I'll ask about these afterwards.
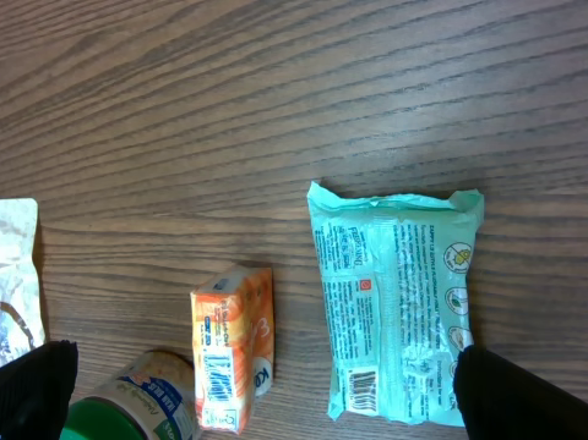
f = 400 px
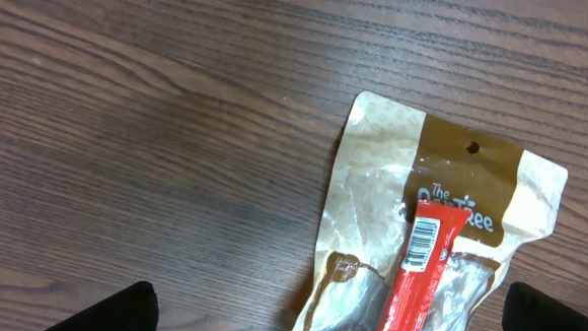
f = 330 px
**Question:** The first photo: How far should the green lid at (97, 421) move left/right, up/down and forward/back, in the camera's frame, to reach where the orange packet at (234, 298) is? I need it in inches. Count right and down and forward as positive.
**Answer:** 2.8, -2.5, -0.5

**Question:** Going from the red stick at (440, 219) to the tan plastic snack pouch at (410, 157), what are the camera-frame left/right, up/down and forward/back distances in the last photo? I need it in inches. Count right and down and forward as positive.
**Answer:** -0.6, -1.4, 0.3

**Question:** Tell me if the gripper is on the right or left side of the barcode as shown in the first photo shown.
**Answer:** left

